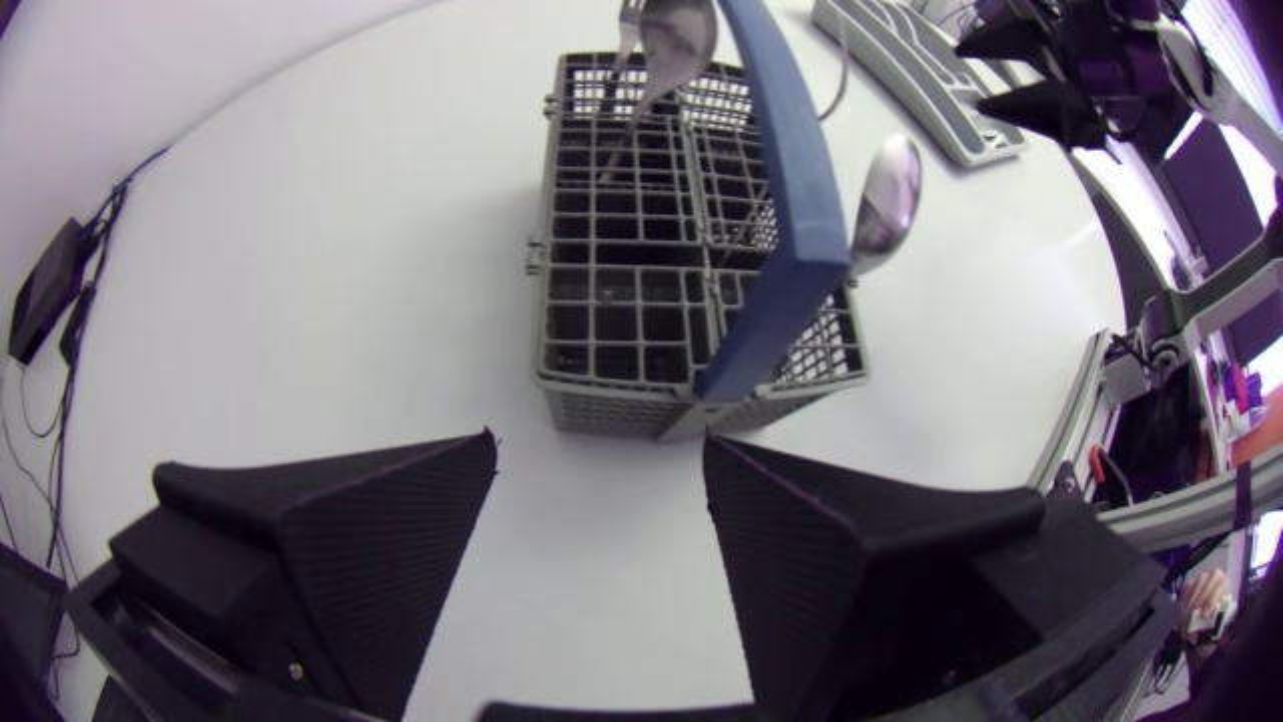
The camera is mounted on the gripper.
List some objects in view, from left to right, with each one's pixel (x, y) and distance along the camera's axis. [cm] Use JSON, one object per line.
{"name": "metal spoon", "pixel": [678, 37], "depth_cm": 17.5}
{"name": "metal spoon", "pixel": [889, 205], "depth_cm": 17.0}

